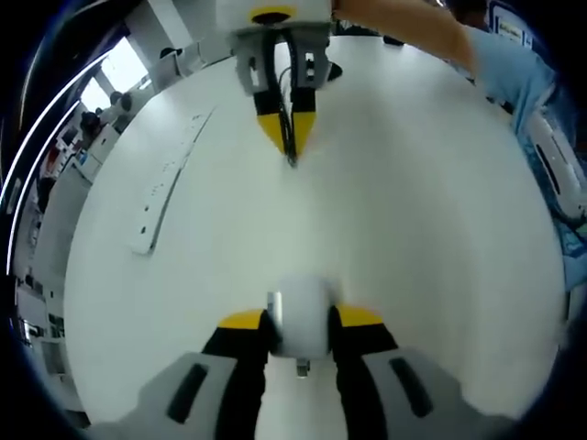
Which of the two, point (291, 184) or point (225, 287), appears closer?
point (225, 287)

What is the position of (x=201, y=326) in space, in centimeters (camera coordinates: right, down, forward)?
(-8.2, 9.2, 13.5)

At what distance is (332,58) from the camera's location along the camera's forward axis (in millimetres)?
320

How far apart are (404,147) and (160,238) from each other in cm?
29.1

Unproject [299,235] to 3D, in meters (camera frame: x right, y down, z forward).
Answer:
(0.002, 0.012, 0.153)

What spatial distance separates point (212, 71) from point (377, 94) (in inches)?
24.18

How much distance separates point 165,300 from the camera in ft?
0.501

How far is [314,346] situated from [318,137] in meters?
0.194

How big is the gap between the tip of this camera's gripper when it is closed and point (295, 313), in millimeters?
29

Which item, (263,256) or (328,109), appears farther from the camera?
(328,109)

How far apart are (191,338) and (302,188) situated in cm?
17.3

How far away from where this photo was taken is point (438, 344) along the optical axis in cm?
9.0

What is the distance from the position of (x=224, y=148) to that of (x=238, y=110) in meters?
0.094

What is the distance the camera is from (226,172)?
20.6 cm

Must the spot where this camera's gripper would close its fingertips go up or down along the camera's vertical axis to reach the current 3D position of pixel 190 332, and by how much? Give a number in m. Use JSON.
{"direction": "down", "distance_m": 0.050}

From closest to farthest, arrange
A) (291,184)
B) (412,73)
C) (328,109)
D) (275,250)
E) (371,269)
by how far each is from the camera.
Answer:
(371,269), (275,250), (291,184), (328,109), (412,73)

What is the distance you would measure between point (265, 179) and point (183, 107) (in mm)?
398

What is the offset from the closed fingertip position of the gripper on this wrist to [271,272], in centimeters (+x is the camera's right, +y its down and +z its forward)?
(-1.6, -1.0, 2.0)

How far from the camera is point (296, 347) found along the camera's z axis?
3.43 inches

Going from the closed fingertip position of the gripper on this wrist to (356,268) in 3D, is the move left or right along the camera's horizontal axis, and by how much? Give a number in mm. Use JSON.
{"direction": "right", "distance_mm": 46}

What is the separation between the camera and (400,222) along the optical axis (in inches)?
5.45

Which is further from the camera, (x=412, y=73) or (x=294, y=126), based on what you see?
(x=412, y=73)

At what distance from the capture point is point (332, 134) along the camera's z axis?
7.73 inches

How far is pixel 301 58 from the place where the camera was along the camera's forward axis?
0.412 feet

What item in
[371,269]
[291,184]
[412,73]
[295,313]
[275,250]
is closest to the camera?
[295,313]

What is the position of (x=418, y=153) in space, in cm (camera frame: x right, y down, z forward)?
(12.6, -6.9, 16.2)

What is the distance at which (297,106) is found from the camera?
15.6 centimetres
